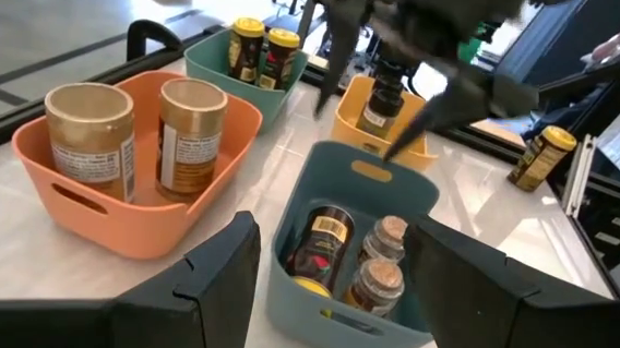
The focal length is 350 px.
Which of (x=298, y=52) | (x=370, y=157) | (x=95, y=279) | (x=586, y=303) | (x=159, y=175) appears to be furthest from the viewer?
(x=298, y=52)

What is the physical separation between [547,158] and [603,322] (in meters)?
0.635

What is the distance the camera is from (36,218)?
0.294 m

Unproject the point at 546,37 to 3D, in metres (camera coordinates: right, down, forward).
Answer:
(2.290, -1.324, 3.458)

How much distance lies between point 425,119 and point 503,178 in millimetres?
461

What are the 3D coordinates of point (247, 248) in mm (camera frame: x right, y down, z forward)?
(-15, 18, 84)

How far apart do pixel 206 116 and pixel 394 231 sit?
19.4cm

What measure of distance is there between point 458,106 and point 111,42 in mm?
2786

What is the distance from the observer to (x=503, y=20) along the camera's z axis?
8.45 inches

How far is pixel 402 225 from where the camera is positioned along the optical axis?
0.329 m

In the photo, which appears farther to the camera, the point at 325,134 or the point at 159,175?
the point at 325,134

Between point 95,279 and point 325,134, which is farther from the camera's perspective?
point 325,134

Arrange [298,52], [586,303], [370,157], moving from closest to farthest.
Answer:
[586,303], [370,157], [298,52]

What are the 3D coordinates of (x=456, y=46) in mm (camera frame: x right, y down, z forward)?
(102, -89, 248)

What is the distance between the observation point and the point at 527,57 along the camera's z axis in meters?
3.659

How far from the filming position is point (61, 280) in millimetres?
261

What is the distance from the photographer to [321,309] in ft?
0.789

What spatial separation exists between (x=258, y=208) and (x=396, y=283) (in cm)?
17.2

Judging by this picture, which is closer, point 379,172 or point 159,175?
point 159,175

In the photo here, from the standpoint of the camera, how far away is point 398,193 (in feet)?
1.328

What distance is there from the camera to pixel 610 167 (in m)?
2.623

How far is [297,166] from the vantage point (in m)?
0.475

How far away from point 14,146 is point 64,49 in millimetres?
2463
